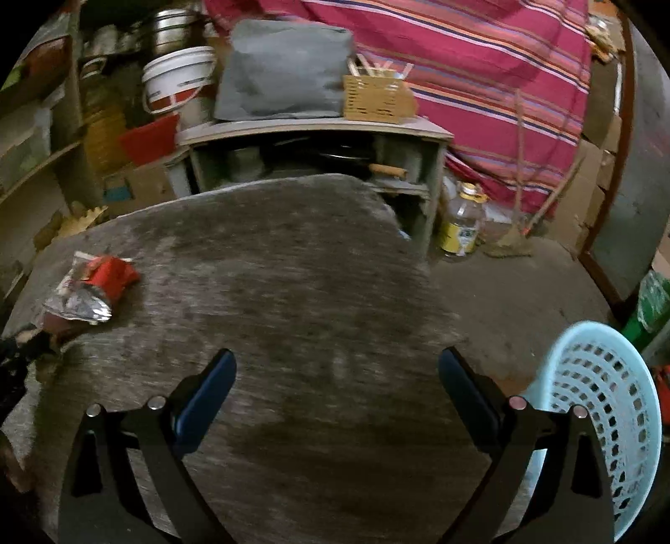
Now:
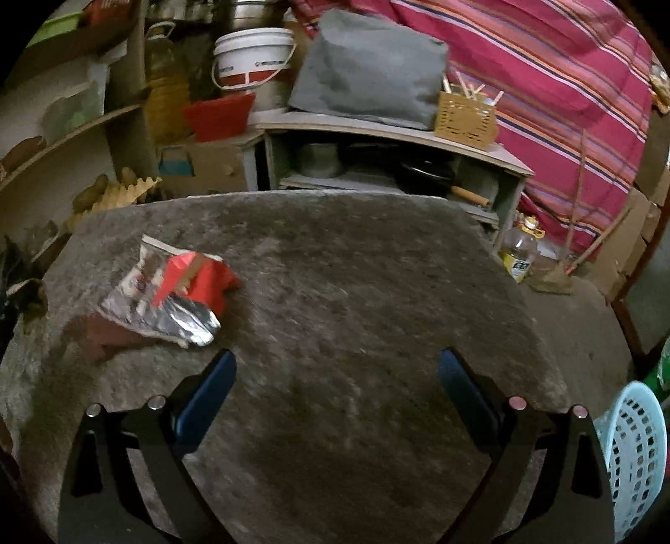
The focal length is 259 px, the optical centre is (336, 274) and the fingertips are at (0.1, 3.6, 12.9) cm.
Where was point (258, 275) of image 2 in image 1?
[156, 267]
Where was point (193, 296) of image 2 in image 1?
[93, 282]
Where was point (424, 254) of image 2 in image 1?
[296, 224]
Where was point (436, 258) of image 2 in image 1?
[307, 225]
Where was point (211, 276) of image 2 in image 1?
[108, 267]
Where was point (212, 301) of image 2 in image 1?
[106, 285]
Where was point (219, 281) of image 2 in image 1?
[118, 272]
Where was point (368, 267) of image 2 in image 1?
[242, 245]
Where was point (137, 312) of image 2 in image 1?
[67, 305]
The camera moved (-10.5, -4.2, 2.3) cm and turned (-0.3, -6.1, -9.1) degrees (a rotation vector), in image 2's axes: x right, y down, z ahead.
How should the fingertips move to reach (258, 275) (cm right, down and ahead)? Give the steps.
Match in image 1: (156, 267)
Lens distortion: too large to triangulate
Depth ≈ 25.2 cm
Right of the camera ≈ -7.8 cm
Down from the camera ≈ 0.0 cm
Offset = (right, down, depth) − fingertips = (-7.8, 0.0, 25.2) − (0.1, 3.6, 12.9) = (-7.9, -3.6, 12.3) cm
Would the fingertips close on that exact spot? no
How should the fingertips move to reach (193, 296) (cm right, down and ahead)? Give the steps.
Match in image 1: (93, 282)
Lens distortion: too large to triangulate
Depth ≈ 15.5 cm
Right of the camera ≈ -9.6 cm
Down from the camera ≈ 1.5 cm
Offset = (right, down, depth) − fingertips = (-9.6, 1.5, 15.5) − (0.1, 3.6, 12.9) = (-9.7, -2.1, 2.6) cm
Would the fingertips close on that exact spot? no
